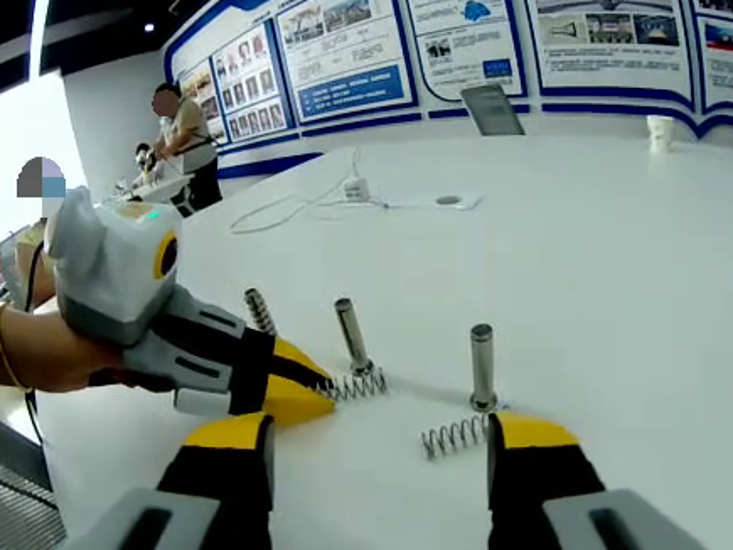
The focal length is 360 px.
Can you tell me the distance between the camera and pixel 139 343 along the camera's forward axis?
6.52 inches

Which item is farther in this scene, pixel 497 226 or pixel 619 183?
pixel 619 183

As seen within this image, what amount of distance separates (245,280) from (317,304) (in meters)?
0.136

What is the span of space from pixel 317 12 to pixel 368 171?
2.283m

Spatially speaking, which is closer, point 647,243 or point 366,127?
point 647,243

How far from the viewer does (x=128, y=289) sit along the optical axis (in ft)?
0.489

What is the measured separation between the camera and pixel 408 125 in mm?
2350

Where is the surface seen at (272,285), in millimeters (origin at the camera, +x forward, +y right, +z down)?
(398, -109, 13)

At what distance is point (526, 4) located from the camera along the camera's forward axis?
1.429 metres

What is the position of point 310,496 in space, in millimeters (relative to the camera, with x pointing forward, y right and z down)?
(164, -31, 121)

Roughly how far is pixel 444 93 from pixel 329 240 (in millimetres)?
2028

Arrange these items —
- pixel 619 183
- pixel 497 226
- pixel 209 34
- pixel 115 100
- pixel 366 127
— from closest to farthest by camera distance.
pixel 497 226
pixel 619 183
pixel 366 127
pixel 209 34
pixel 115 100

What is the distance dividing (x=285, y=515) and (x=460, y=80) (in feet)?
7.682

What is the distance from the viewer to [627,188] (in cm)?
43.1

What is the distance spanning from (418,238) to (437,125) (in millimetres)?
2085

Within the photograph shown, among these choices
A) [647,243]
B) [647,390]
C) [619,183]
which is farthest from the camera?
[619,183]

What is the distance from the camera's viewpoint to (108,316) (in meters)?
0.144

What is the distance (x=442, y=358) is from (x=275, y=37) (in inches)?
127.71

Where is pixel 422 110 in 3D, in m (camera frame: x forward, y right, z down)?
(2.229, 0.377, -1.128)

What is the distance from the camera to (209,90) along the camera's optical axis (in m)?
3.364

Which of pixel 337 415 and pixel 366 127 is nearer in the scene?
pixel 337 415

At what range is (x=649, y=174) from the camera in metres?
0.462

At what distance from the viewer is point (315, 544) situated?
0.451 feet
